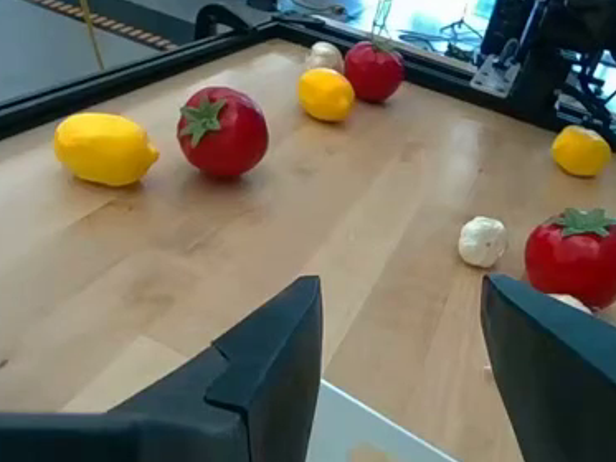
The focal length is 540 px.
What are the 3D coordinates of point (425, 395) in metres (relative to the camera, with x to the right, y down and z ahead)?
(0.064, 0.088, 0.287)

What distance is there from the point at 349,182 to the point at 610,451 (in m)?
0.406

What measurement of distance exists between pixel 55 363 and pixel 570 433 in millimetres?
254

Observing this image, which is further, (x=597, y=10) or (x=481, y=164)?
(x=481, y=164)

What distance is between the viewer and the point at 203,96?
1.294 ft

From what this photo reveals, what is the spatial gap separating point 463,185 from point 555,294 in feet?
0.560

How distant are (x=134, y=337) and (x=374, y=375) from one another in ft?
0.421

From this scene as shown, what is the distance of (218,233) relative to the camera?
37.2 cm

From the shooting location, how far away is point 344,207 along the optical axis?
42.8 centimetres

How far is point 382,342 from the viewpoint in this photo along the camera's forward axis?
314mm

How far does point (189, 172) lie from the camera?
16.93 inches

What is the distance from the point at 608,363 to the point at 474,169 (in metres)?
0.483

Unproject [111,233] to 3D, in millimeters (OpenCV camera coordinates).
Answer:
(-125, 1, 354)

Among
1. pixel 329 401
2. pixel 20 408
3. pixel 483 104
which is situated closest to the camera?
pixel 329 401

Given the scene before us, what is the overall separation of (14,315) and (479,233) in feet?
0.963

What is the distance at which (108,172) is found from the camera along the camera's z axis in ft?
1.226

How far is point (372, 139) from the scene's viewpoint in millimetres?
539

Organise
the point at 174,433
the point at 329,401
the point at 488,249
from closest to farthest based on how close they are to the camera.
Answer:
the point at 174,433 → the point at 329,401 → the point at 488,249

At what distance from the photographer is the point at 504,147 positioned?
1.914ft

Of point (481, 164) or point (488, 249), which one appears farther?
point (481, 164)

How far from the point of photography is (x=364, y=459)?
25.1 centimetres

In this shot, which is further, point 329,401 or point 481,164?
point 481,164

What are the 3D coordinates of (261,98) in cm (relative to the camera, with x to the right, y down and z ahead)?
(-4.8, -14.2, 57.2)
